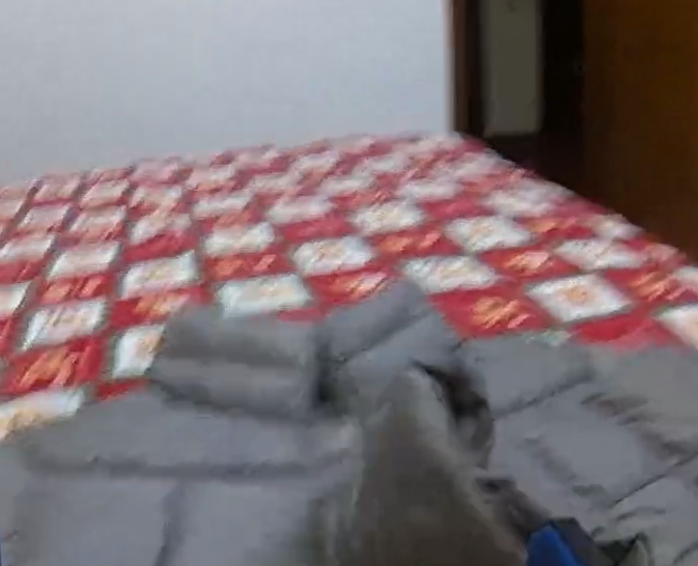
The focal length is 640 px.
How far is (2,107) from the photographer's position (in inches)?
74.09

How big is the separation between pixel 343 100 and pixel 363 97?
75mm

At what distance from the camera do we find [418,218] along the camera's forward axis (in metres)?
0.816

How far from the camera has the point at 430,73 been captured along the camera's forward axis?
230.3 cm

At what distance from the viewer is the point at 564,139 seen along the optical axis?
406.8cm

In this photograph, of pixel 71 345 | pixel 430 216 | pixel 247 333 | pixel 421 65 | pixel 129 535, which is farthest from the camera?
pixel 421 65

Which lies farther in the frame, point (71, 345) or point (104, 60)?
point (104, 60)

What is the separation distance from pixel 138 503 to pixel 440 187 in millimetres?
758

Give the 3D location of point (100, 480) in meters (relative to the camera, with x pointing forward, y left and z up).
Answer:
(0.286, 0.121, -0.097)

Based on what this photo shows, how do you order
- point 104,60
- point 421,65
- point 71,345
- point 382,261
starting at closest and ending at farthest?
1. point 71,345
2. point 382,261
3. point 104,60
4. point 421,65

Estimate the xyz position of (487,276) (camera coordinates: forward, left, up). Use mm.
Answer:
(644, -143, 8)

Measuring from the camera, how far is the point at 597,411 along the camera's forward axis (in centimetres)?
35.8

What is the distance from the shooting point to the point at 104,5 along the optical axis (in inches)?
74.13

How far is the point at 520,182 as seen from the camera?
0.978 metres

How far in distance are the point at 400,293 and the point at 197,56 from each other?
6.030ft

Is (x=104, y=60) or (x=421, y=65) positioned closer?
(x=104, y=60)

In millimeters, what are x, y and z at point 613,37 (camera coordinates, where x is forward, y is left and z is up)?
(2522, -1196, 1094)

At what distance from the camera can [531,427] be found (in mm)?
354

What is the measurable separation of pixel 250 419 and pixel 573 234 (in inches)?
20.96

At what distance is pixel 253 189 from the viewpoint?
39.83 inches

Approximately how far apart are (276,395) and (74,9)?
1970mm

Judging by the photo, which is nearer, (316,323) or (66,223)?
(316,323)

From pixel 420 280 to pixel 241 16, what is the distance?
1.720 metres
